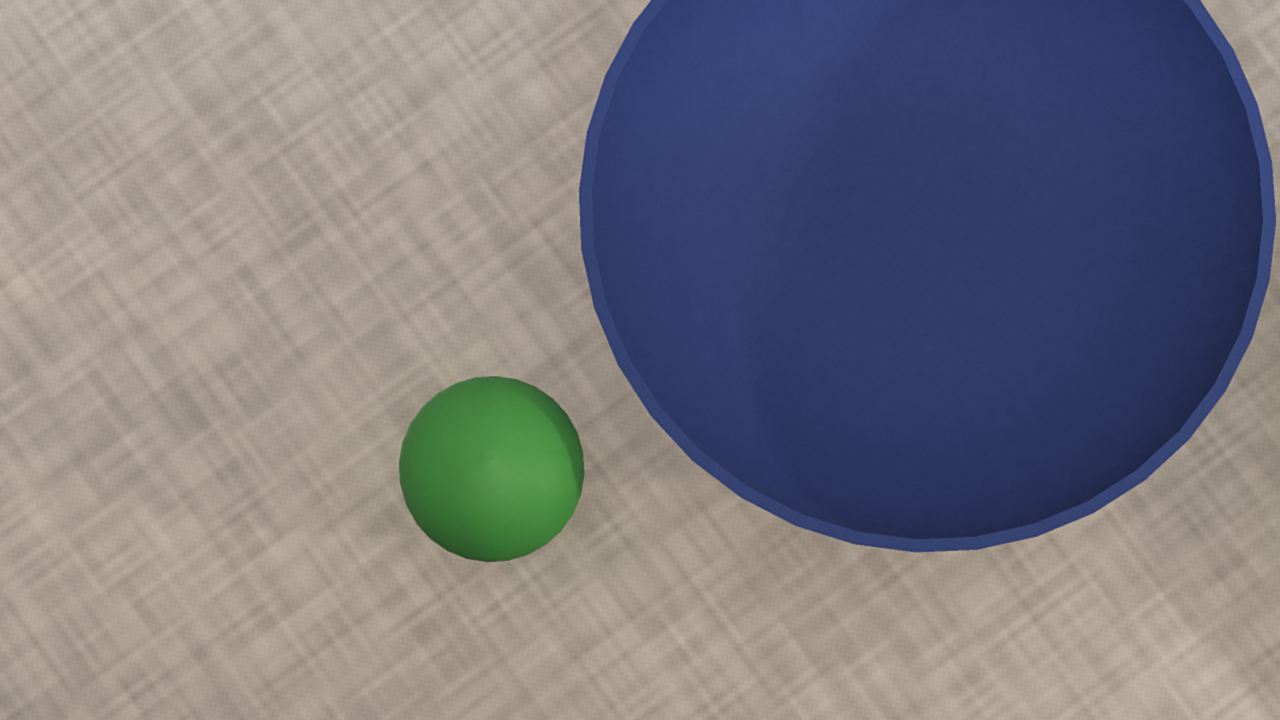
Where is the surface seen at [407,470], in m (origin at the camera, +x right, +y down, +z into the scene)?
(-0.053, 0.025, 1.059)

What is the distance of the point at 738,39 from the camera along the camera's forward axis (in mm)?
1089

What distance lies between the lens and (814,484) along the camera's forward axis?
1068mm

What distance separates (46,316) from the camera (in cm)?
109.6

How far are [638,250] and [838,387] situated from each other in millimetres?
58

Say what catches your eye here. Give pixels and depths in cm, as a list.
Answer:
- bowl [927, 251]: 109.6 cm

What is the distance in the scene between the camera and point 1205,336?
1.07m

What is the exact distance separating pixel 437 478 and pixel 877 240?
4.89 inches

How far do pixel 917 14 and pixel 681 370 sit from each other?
104 millimetres

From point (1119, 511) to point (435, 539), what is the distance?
0.16 meters

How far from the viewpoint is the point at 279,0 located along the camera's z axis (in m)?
1.11

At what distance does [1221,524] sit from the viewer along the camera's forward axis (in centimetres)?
109.0

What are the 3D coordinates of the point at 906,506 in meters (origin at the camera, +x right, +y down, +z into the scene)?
(0.061, 0.034, 1.067)

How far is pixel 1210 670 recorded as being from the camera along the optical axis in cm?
108.4

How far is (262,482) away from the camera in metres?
1.09
